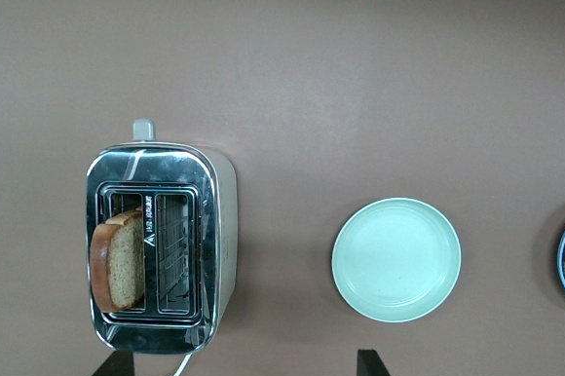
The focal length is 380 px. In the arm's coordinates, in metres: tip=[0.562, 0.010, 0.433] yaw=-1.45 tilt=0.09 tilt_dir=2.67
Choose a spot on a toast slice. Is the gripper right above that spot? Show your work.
Toast slice: at (117, 259)
Going straight down, the gripper lands at: (278, 209)
Offset right in the image ~ -0.166 m
Offset up in the image ~ -0.021 m
Image right, in the arm's axes = (cos(yaw), sin(yaw)) = (cos(-1.45), sin(-1.45)) = (0.121, -0.993)
Image up, in the arm's axes = (-sin(yaw), cos(yaw)) = (0.993, 0.121)
Move = offset right * image right + offset up * image up = -0.166 * (0.121, -0.993) + (-0.021) * (0.993, 0.121) = (-0.041, 0.162) m
Goal = tip + move = (0.562, 0.010) + (-0.041, 0.162) = (0.521, 0.172) m
Length of the move = sqrt((-0.041)**2 + 0.162**2) = 0.167 m
Lined up (within 0.02 m)? 0.167 >= 0.02, so no
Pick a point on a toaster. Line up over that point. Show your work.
Toaster: at (161, 247)
Going straight down, the gripper lands at: (278, 209)
Offset right in the image ~ -0.132 m
Offset up in the image ~ -0.018 m
Image right, in the arm's axes = (cos(yaw), sin(yaw)) = (cos(-1.45), sin(-1.45)) = (0.121, -0.993)
Image up, in the arm's axes = (-sin(yaw), cos(yaw)) = (0.993, 0.121)
Move = offset right * image right + offset up * image up = -0.132 * (0.121, -0.993) + (-0.018) * (0.993, 0.121) = (-0.034, 0.129) m
Goal = tip + move = (0.562, 0.010) + (-0.034, 0.129) = (0.528, 0.139) m
Length of the move = sqrt((-0.034)**2 + 0.129**2) = 0.133 m
Lined up before the move (within 0.02 m)? 0.133 >= 0.02, so no
